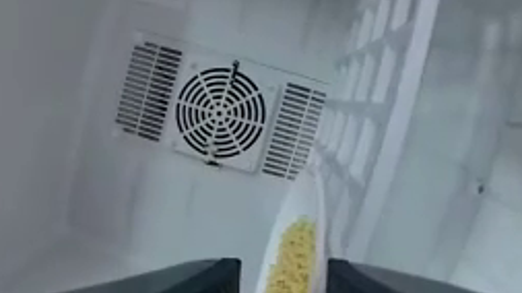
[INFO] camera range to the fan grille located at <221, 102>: 0.28 m.
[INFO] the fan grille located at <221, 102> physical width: 0.08 m.
